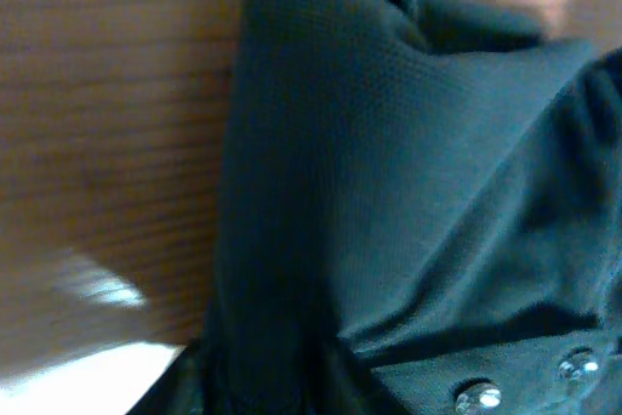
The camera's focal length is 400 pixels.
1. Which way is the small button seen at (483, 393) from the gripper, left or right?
right
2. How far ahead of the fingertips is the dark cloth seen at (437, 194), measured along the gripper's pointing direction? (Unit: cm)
2.7 cm
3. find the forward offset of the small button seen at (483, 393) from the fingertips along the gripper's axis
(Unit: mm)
20 mm
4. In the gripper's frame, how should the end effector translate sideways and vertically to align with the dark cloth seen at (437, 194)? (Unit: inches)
1.8 in to the right, 1.2 in up
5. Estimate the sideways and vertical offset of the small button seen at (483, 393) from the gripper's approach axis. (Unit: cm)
7.3 cm to the right, 3.7 cm down
